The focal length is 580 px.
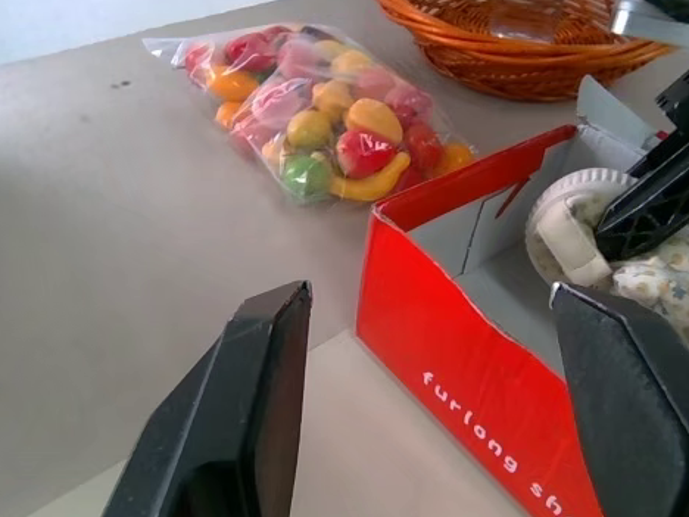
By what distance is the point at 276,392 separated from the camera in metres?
0.072

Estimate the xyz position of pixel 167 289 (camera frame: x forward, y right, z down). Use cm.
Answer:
(32.8, -9.8, 1.8)

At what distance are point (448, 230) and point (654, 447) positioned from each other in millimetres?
225

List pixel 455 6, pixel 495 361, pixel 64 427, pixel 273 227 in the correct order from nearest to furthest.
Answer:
pixel 495 361 → pixel 64 427 → pixel 273 227 → pixel 455 6

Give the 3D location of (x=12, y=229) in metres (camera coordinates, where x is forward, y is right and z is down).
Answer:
(0.358, -0.198, -0.017)

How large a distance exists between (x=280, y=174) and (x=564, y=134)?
0.163m

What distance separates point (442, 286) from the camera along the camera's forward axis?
22.4cm

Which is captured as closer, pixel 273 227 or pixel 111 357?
pixel 111 357

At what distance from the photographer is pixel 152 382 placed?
0.941 ft

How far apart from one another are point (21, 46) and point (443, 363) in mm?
559

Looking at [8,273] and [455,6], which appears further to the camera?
[455,6]

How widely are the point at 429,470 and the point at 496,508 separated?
0.033 m

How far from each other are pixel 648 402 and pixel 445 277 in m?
0.156

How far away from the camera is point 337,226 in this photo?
366 mm

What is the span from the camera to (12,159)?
402 mm

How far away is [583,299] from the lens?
0.089m

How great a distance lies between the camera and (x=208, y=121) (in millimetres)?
437

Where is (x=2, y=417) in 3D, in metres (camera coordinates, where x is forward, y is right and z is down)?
(0.273, -0.157, 0.074)

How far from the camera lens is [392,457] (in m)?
0.258

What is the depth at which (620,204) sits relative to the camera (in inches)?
9.28

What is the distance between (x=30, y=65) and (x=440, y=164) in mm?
355

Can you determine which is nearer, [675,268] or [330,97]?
[675,268]

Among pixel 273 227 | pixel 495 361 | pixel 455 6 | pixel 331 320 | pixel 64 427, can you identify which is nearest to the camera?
pixel 495 361
